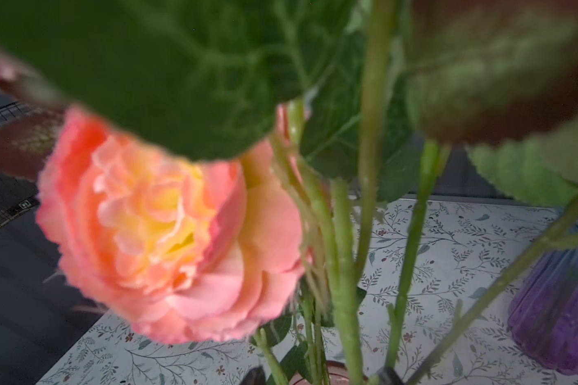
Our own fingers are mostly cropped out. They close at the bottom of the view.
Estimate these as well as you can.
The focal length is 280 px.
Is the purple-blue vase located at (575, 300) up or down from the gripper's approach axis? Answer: Down.
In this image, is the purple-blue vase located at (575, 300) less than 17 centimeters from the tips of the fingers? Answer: No.
